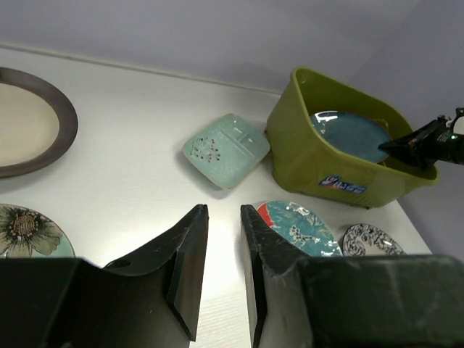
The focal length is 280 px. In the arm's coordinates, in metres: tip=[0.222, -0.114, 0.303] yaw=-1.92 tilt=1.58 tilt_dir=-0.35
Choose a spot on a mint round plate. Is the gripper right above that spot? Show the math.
Mint round plate: pixel (30, 235)
Going straight down, the gripper lands at: (133, 325)
Offset right in the picture ≈ -0.150 m
Offset up in the picture ≈ 0.091 m
Picture right, in the arm's axes = (cos(yaw), sin(yaw)) = (cos(-1.92), sin(-1.92)) = (-0.342, -0.940)
Picture up, in the arm's axes = (-sin(yaw), cos(yaw)) = (0.940, -0.342)
Move = offset right × picture right + offset up × picture up = -0.150 × (-0.342, -0.940) + 0.091 × (0.940, -0.342) = (0.137, 0.110) m
Target = tip + move = (0.222, -0.114) + (0.137, 0.110) = (0.359, -0.004) m
Length of the move = √(0.137² + 0.110²) = 0.176 m
Lined up (within 0.02 m)? 0.176 ≥ 0.02, so no
